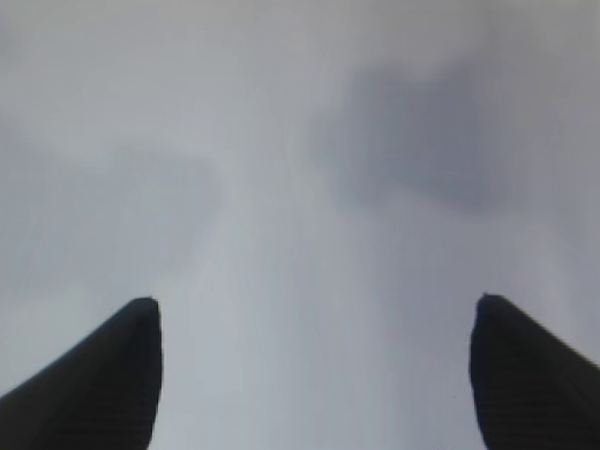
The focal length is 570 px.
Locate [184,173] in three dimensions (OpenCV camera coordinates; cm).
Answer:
(-5.6, -2.5, 27.2)

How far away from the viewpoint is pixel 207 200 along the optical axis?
0.272 m

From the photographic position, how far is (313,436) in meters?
0.269

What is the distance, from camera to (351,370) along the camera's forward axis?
0.270 metres

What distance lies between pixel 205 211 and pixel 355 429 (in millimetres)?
123

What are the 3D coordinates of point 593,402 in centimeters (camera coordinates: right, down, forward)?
(4.0, 2.4, 8.0)

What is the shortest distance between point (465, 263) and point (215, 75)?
0.151 m

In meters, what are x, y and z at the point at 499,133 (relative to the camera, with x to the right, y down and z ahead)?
(0.096, -0.044, 0.272)

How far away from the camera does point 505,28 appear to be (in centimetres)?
27.3

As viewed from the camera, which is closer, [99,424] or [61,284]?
[99,424]

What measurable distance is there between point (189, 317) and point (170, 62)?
0.404ft

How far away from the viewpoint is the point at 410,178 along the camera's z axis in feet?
0.891

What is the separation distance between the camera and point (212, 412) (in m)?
0.270

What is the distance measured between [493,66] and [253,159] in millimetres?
126

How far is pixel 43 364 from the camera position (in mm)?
271

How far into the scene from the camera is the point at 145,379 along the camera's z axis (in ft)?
0.364

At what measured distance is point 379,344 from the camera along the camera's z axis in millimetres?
270

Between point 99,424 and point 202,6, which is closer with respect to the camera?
point 99,424

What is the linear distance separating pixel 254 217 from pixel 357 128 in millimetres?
66

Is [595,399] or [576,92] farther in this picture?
[576,92]

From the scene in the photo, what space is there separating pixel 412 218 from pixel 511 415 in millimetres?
175
